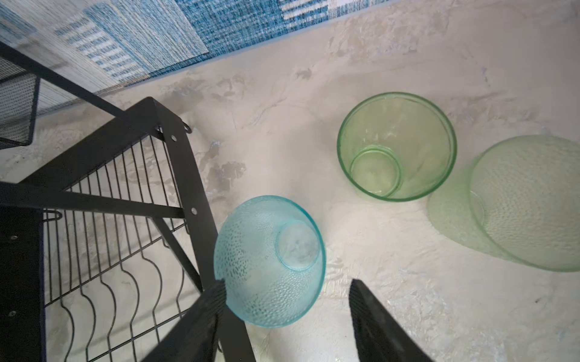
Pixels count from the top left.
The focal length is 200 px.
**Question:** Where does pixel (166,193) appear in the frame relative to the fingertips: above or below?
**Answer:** above

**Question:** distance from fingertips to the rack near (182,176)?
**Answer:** 19.4 cm

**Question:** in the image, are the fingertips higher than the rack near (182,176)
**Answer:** no

